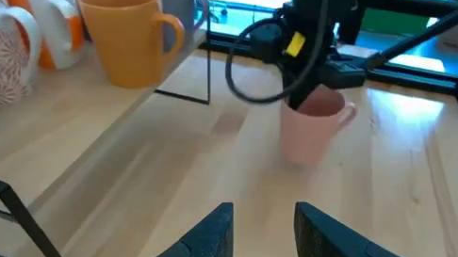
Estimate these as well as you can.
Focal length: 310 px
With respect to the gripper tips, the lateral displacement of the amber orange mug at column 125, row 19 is twelve centimetres left.
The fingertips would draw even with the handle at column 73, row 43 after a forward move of thirty centimetres.
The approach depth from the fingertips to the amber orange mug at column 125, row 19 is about twenty-five centimetres.
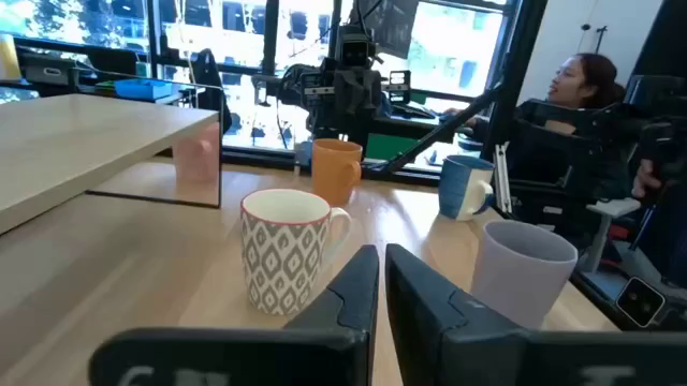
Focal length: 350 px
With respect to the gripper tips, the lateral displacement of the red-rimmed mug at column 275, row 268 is seven centimetres left.
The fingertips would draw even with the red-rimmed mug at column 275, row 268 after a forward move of seventeen centimetres.
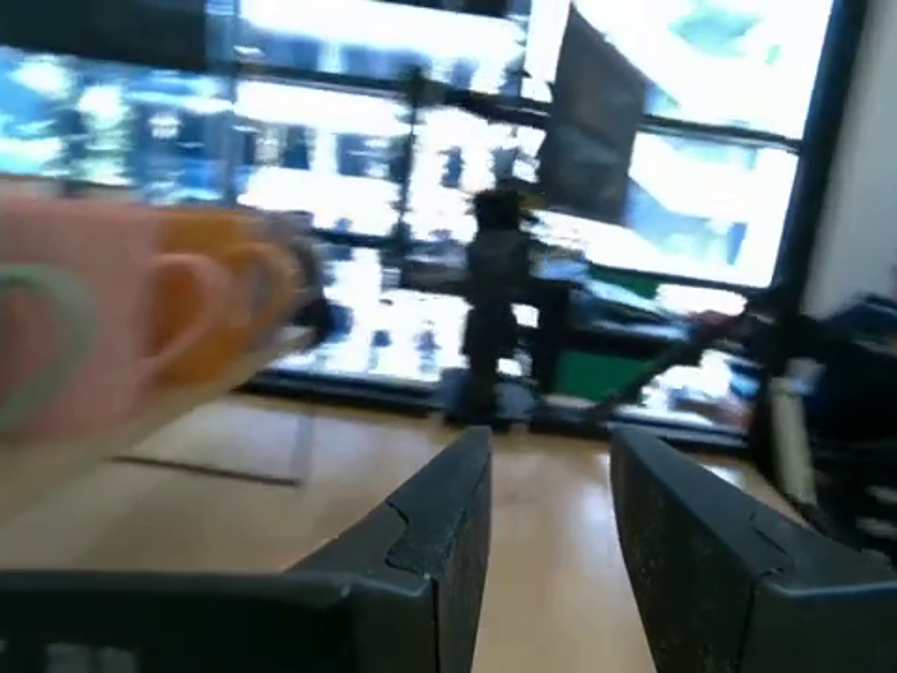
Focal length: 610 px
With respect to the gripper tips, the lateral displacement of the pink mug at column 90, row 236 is eighteen centimetres left.
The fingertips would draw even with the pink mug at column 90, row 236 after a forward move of fifteen centimetres.
